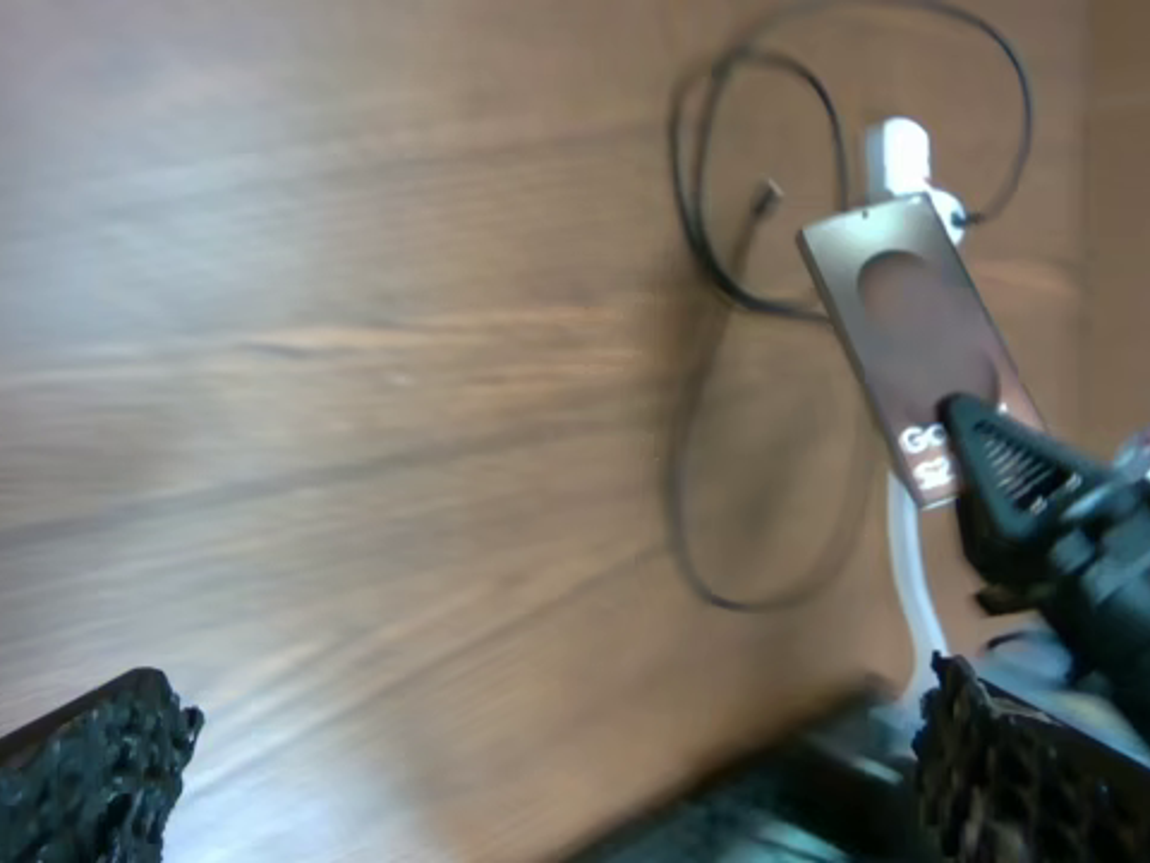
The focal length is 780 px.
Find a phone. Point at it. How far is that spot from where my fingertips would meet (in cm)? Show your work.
Where the fingertips would meet: at (552, 708), depth ~ 9.5 cm
Phone: at (906, 310), depth ~ 41.4 cm
Forward = object depth - fingertip depth = 41.4 - 9.5 = 31.9 cm
Right of the fingertips ~ 18.6 cm
Down from the fingertips ~ -9.9 cm
Distance = sqrt(forward**2 + right**2 + down**2) = sqrt(31.9**2 + 18.6**2 + (-9.9)**2) = 38.2 cm
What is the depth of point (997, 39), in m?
0.751
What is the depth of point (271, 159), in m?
0.377
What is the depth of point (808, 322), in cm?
62.6
